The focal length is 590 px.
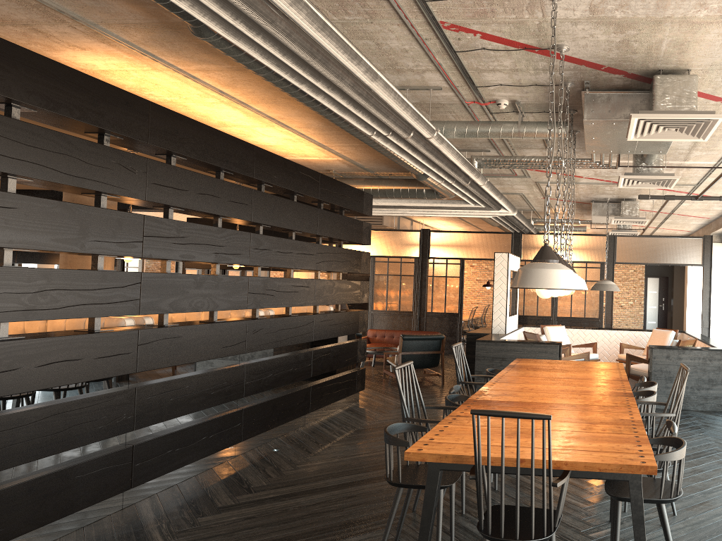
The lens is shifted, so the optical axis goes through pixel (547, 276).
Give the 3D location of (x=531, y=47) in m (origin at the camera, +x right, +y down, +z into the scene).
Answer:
(-0.10, -1.47, 3.75)

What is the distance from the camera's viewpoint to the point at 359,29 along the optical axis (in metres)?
3.56

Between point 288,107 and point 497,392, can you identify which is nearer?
point 497,392

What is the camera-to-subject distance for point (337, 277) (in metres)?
7.25

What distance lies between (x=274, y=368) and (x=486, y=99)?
324 centimetres

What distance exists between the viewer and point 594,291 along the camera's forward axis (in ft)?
43.3

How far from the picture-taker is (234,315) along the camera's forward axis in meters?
5.86

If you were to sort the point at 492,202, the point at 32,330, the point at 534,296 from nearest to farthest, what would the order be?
the point at 32,330 → the point at 492,202 → the point at 534,296

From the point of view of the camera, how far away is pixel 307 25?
2.62 m

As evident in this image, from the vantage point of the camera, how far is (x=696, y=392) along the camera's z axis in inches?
308

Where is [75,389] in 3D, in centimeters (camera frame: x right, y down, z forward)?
(-283, 68, 353)

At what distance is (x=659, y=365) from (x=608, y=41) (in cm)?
512

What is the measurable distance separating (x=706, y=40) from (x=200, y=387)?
4.44 meters

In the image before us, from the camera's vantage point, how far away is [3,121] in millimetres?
3001

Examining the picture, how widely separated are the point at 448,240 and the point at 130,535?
923 cm

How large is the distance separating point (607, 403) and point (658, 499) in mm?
961

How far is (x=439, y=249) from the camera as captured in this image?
12.5m

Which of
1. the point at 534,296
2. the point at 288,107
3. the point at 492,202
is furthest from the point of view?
the point at 534,296

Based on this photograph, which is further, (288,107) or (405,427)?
(288,107)

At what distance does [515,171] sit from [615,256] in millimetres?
4881

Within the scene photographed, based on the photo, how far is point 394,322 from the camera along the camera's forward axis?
1358 cm

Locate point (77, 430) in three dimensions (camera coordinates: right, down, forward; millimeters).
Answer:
(-2788, 915, 3489)

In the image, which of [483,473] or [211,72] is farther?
[211,72]
